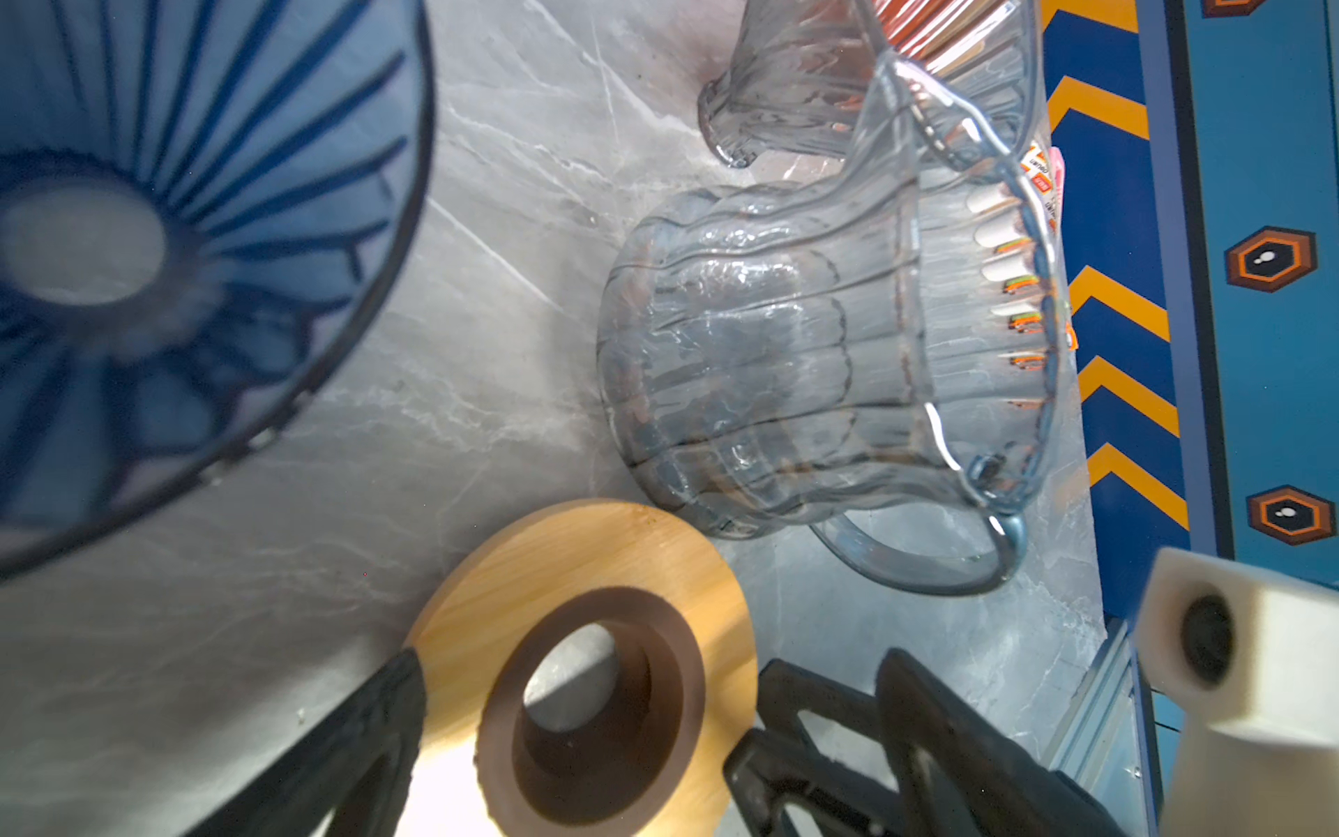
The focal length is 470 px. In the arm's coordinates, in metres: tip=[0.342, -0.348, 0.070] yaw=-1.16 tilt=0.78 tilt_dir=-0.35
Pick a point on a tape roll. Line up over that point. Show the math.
Tape roll: pixel (607, 562)
Spot straight below the gripper: (588, 638)
Offset right in the image ≈ 0.004 m
Offset up in the image ≈ 0.017 m
Image right, in the arm's axes = (cos(yaw), sin(yaw)) = (cos(-1.16), sin(-1.16)) = (0.399, -0.917)
Image up, in the arm's axes = (-sin(yaw), cos(yaw)) = (0.917, 0.399)
Move = offset right × image right + offset up × image up = 0.004 × (0.399, -0.917) + 0.017 × (0.917, 0.399) = (0.017, 0.003) m
Goal = tip + move = (0.342, -0.348) + (0.017, 0.003) = (0.359, -0.345) m
Length of the move = √(0.017² + 0.003²) = 0.017 m
Lined up before moving (within 0.02 m)? 0.017 < 0.02, so yes
